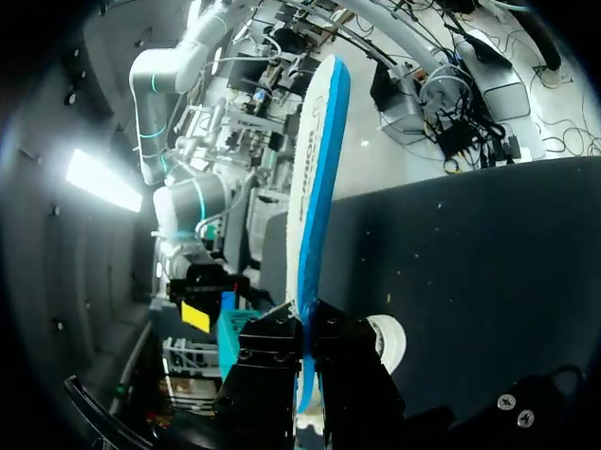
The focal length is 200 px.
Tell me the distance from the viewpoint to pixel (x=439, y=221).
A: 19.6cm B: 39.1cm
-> A
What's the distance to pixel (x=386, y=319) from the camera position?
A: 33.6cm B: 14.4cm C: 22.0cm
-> C
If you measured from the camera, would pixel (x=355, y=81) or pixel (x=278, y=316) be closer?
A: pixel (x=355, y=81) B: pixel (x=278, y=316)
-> B
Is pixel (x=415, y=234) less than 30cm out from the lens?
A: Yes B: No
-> A
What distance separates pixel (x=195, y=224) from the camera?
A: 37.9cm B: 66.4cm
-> A
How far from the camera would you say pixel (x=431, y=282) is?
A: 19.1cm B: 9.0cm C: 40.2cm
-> A
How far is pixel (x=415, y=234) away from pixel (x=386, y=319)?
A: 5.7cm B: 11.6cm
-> B
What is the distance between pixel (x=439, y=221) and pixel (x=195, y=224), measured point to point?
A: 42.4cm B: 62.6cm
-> A
